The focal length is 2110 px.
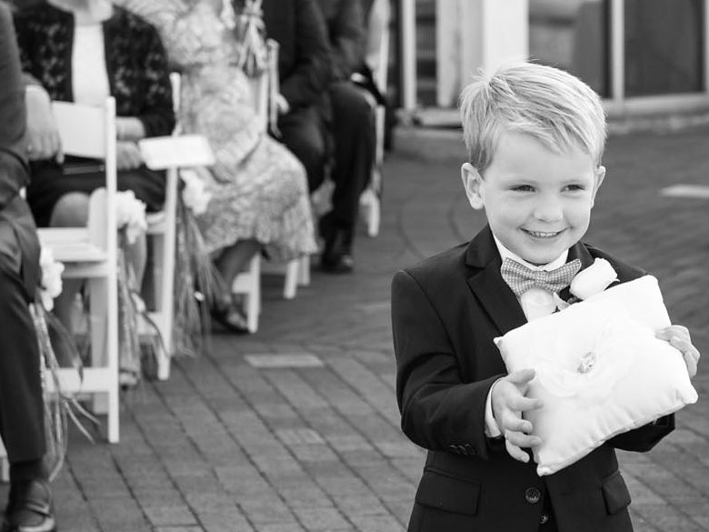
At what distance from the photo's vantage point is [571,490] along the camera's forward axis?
300 centimetres

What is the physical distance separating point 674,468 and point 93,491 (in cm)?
178

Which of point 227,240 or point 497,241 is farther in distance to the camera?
point 227,240

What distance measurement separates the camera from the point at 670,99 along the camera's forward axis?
1675 cm

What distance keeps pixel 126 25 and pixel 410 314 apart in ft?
17.2

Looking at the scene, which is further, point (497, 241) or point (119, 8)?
point (119, 8)

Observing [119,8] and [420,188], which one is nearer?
[119,8]

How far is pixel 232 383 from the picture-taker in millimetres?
8002

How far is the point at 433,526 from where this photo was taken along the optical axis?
303cm

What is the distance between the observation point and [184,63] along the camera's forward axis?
8620mm

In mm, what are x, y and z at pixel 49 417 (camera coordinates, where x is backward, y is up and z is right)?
(-6435, -457, -914)

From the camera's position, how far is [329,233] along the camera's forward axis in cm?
1039

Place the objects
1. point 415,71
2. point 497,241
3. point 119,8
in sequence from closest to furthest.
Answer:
point 497,241, point 119,8, point 415,71

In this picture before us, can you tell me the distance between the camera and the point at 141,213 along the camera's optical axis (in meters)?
7.50

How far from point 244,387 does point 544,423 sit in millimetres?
5139

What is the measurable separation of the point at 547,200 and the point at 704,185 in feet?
33.6

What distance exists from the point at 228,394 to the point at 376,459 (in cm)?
119

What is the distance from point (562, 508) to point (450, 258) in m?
0.40

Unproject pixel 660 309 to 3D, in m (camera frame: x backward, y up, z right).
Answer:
(-2.93, -0.06, 0.43)

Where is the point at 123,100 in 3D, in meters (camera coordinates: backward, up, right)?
(-8.09, 0.63, -0.87)

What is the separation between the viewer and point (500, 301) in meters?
3.02

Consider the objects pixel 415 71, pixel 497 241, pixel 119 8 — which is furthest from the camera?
pixel 415 71

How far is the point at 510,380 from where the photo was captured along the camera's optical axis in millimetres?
2832
